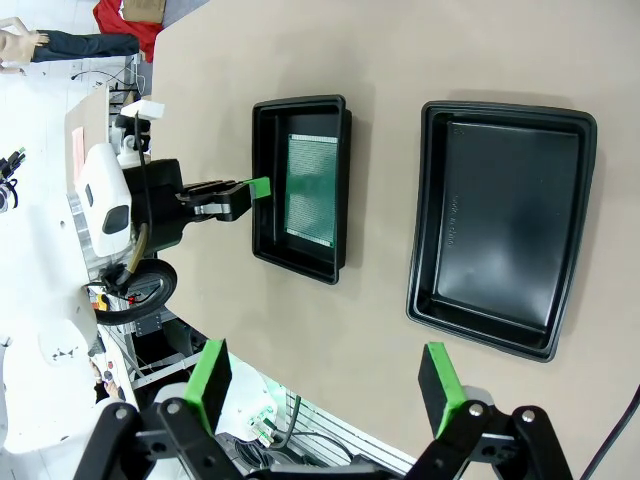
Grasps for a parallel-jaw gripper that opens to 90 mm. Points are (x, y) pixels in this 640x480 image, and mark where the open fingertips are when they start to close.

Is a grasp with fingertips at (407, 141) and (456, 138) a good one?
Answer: No

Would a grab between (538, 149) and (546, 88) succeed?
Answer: Yes

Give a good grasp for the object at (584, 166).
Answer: [[553, 241], [593, 245]]

